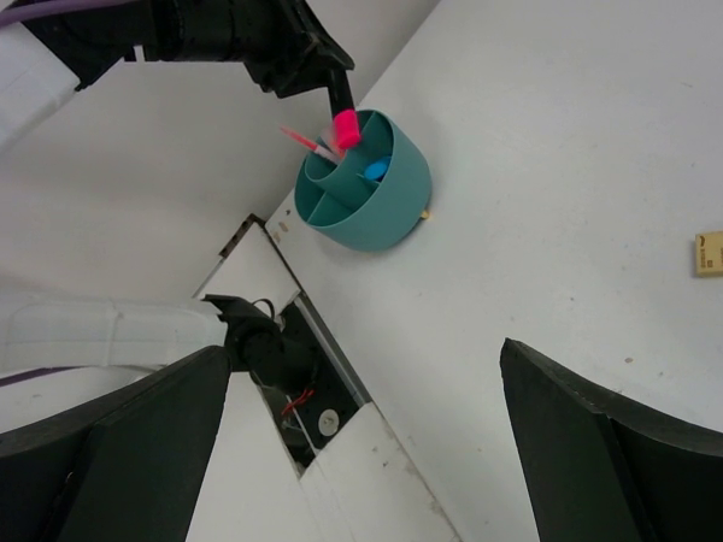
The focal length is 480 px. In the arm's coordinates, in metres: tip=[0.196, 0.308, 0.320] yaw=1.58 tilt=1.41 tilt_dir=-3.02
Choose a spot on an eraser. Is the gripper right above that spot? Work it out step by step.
Eraser: at (711, 246)
Spot straight below the gripper: (608, 466)
Gap right in the image ≈ 0.112 m
Gap up in the image ≈ 0.144 m
Image right, in the arm's axes = (cos(yaw), sin(yaw)) = (cos(1.58), sin(1.58)) = (-0.009, 1.000)
Image up, in the arm's axes = (-sin(yaw), cos(yaw)) = (-1.000, -0.009)
Move = gap right × image right + gap up × image up = 0.112 × (-0.009, 1.000) + 0.144 × (-1.000, -0.009) = (-0.145, 0.111) m
Goal = tip + move = (0.196, 0.308) + (-0.145, 0.111) = (0.051, 0.419) m
Length of the move = √((-0.145)² + 0.111²) = 0.183 m
Lined up (within 0.02 m)? 0.183 ≥ 0.02, so no
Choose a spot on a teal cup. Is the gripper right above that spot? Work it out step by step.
Teal cup: at (363, 213)
Spot straight below the gripper: (608, 466)
Gap right in the image ≈ -0.159 m
Gap up in the image ≈ 0.251 m
Image right, in the arm's axes = (cos(yaw), sin(yaw)) = (cos(1.58), sin(1.58)) = (-0.009, 1.000)
Image up, in the arm's axes = (-sin(yaw), cos(yaw)) = (-1.000, -0.009)
Move = gap right × image right + gap up × image up = -0.159 × (-0.009, 1.000) + 0.251 × (-1.000, -0.009) = (-0.250, -0.161) m
Goal = tip + move = (0.196, 0.308) + (-0.250, -0.161) = (-0.054, 0.147) m
Length of the move = √((-0.250)² + (-0.161)²) = 0.297 m
Lined up (within 0.02 m)? 0.297 ≥ 0.02, so no
